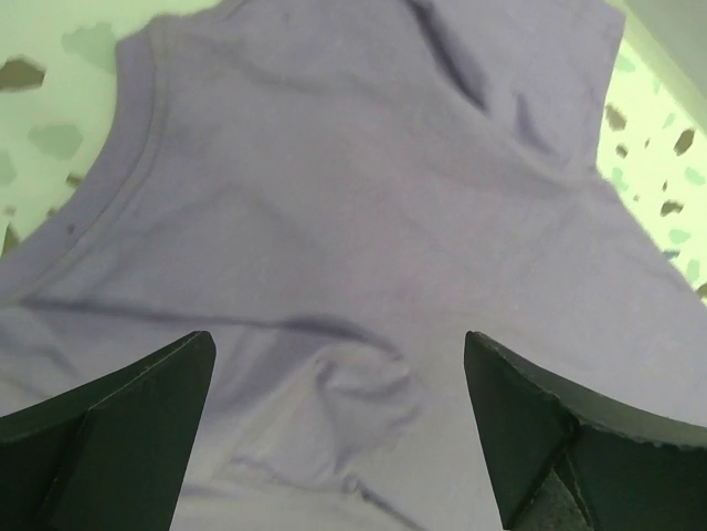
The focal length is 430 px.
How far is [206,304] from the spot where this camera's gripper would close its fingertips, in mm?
127

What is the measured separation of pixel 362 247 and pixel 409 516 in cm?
19.0

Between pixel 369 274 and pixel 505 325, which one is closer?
pixel 369 274

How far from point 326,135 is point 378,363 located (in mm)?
143

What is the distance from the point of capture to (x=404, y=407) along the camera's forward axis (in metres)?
0.283

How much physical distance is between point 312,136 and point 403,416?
0.185 metres

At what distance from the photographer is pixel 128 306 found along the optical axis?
237 millimetres

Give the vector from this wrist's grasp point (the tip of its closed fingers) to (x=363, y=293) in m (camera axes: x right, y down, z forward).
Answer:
(0.010, -0.009, 0.117)

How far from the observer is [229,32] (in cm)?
22.8

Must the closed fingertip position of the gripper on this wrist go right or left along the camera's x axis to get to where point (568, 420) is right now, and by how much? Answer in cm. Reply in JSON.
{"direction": "right", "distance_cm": 4.5}

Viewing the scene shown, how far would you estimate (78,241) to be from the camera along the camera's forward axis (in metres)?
0.227

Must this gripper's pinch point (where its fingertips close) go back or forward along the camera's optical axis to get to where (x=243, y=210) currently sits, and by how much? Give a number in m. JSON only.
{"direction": "forward", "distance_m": 0.095}

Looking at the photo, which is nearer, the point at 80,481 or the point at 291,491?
the point at 80,481

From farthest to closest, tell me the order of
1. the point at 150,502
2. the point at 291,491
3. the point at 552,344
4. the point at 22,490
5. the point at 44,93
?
the point at 552,344
the point at 291,491
the point at 44,93
the point at 150,502
the point at 22,490

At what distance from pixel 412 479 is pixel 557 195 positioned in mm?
215

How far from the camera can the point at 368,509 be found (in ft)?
0.944

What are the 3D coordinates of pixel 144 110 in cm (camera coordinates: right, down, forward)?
(-11.4, -8.4, 22.5)

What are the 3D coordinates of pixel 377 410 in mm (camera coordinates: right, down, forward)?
(11, 92, 279)

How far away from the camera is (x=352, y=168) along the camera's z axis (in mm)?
253

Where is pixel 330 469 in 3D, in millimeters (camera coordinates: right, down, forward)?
(-19, 130, 278)

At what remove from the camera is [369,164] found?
0.255 meters

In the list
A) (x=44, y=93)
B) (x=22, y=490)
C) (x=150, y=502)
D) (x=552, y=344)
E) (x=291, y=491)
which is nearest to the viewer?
(x=22, y=490)

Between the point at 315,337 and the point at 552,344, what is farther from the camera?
the point at 552,344

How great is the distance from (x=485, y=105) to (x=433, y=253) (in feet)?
0.318

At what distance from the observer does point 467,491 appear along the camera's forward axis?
0.995ft

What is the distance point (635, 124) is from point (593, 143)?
0.036m

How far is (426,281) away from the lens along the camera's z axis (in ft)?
0.897
